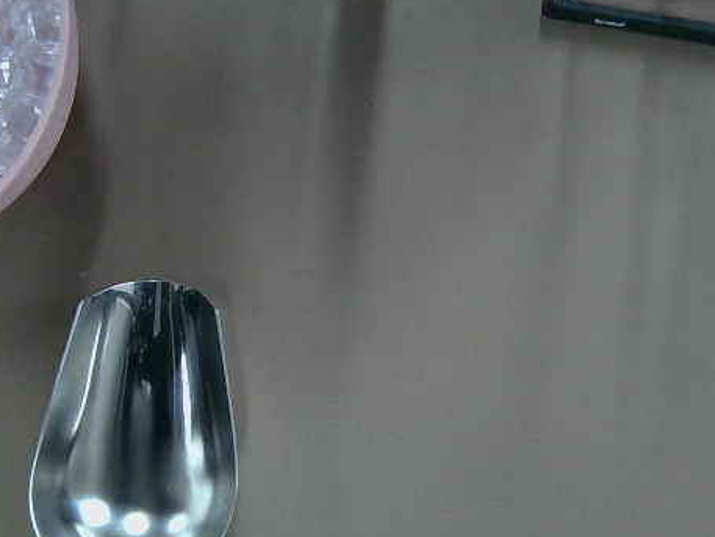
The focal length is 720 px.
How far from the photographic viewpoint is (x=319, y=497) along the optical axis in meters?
0.38

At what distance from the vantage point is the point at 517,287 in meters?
0.39

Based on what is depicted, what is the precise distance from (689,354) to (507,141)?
15.1 cm

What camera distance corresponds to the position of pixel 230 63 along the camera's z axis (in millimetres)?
381

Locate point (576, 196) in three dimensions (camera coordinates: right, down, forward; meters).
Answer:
(0.117, -0.038, 0.396)

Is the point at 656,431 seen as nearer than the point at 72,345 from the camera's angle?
No

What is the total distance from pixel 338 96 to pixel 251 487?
21.3cm

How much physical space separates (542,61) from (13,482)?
35.7 cm

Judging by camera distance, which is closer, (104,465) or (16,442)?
(104,465)

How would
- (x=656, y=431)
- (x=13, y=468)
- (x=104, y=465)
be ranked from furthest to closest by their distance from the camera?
(x=656, y=431)
(x=13, y=468)
(x=104, y=465)

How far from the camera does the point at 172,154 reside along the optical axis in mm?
377

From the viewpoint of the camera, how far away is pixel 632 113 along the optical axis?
0.40m

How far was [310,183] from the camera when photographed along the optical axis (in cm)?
38.4

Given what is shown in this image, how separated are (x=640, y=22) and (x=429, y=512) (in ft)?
0.93

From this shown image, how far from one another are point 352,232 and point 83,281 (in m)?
0.14

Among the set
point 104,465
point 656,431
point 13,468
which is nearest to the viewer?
point 104,465

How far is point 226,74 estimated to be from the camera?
1.248 ft

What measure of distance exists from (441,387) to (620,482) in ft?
0.36

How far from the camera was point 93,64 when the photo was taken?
1.230 feet

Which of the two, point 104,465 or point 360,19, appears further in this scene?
point 360,19

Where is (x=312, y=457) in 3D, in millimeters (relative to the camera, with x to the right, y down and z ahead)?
(-24, 101, 383)

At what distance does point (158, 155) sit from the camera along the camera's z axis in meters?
0.38

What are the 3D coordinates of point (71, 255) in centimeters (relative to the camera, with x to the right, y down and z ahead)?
(-15.0, -0.7, 37.2)
